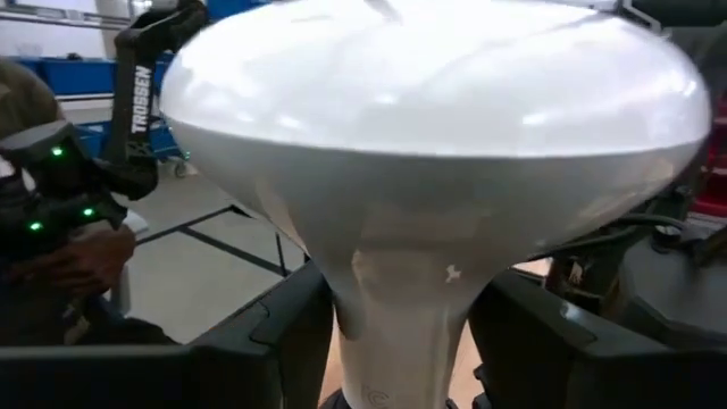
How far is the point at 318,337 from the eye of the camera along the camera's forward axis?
84 mm

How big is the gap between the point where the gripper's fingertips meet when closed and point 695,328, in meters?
0.150

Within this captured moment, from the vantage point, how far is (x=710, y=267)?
17.4 cm

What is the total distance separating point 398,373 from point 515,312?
31 mm

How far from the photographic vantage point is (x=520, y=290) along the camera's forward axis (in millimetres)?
82

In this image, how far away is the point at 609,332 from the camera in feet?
0.207

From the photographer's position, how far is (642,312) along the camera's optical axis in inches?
6.76

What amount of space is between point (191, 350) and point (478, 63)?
50 mm

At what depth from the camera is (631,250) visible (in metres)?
0.189

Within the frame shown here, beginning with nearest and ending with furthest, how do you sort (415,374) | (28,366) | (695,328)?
(28,366) < (415,374) < (695,328)

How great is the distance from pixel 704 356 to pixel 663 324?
0.166 m

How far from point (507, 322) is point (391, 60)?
2.35 inches

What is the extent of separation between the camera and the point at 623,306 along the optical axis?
181 mm

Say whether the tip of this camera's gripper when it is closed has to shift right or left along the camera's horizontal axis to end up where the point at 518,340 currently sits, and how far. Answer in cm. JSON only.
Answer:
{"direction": "right", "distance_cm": 2.1}

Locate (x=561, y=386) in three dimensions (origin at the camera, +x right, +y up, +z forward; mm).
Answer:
(33, -31, 62)

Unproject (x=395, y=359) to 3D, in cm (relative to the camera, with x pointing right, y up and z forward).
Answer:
(0.7, -3.5, 8.3)

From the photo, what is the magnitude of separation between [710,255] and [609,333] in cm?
17.1

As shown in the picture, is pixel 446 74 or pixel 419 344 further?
pixel 419 344

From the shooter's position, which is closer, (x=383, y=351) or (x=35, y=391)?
(x=35, y=391)

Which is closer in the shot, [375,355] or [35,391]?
[35,391]

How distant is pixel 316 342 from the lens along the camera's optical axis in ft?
0.267

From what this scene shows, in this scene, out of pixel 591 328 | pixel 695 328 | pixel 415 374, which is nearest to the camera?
pixel 591 328

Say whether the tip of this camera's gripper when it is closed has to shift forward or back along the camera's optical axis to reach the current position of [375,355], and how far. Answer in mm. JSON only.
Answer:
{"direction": "back", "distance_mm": 25}

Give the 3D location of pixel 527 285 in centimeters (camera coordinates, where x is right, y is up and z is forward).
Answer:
(3.7, -1.8, 8.4)

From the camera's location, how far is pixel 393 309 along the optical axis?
7.5 centimetres

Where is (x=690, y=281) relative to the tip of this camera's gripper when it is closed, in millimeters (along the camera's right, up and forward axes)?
(141, -17, 61)

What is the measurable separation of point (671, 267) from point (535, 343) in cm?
15.8
